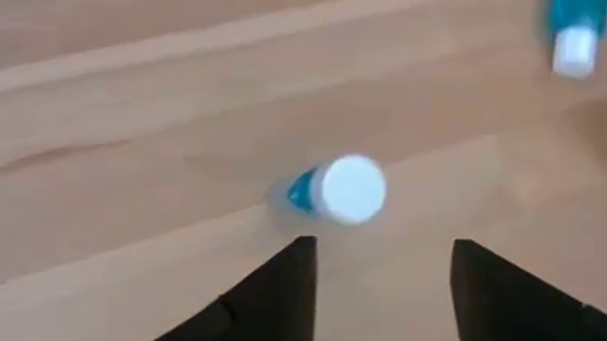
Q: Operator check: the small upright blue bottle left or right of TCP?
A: Left
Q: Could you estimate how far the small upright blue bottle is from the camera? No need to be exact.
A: Approximately 17cm
